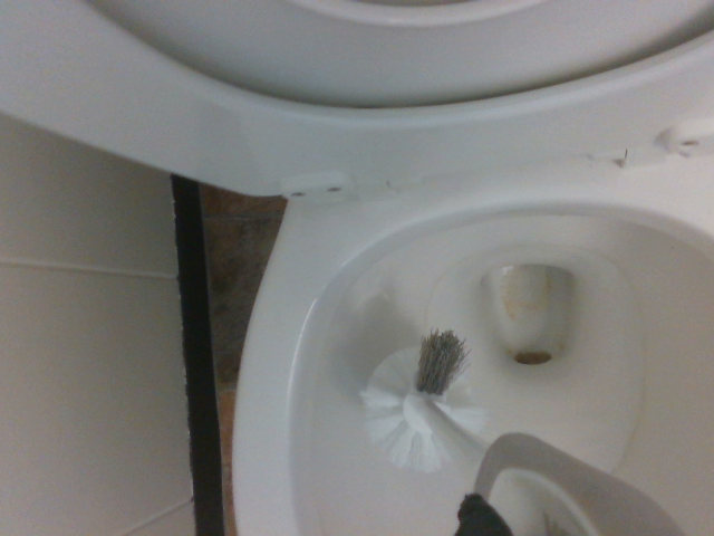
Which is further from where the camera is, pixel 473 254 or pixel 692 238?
pixel 473 254

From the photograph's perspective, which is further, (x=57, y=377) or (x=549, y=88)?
(x=57, y=377)

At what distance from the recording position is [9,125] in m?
0.560

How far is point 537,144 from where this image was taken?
30.7cm

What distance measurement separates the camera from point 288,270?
40.6 centimetres

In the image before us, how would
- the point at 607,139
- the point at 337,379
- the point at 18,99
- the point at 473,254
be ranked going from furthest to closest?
the point at 473,254
the point at 337,379
the point at 607,139
the point at 18,99

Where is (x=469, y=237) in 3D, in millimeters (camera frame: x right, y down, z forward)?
(84, -19, 513)

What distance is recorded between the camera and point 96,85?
9.65 inches

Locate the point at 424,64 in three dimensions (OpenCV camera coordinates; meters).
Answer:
(0.025, -0.074, 0.252)

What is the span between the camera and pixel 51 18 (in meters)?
0.207

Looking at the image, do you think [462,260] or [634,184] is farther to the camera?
[462,260]

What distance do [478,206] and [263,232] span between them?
50.1 cm

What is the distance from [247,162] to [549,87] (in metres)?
0.138

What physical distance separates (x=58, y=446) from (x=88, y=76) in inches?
15.73

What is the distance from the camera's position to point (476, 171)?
37.1 centimetres

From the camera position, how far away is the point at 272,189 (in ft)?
1.159

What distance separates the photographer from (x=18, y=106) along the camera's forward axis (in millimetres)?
259

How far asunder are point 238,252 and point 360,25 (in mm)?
641

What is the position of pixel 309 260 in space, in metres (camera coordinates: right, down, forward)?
(-0.029, -0.001, 0.403)

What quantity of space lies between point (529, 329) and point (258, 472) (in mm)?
330

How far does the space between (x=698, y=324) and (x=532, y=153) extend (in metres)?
0.198

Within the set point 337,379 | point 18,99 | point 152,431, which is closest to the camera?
point 18,99

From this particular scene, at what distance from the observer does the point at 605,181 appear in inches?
14.19
